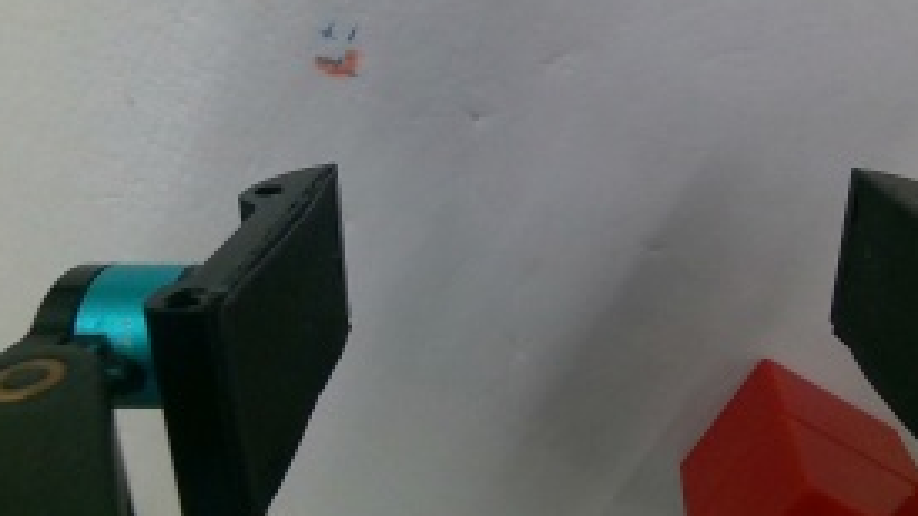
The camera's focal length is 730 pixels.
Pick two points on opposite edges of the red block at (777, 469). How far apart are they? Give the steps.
Actual size ≈ 4.3 cm
Opposite edges: (681, 469), (916, 469)
Size in the image = 916 − 681 = 235 px
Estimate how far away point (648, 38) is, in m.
0.131
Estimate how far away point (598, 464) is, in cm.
15.5
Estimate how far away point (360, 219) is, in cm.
14.8
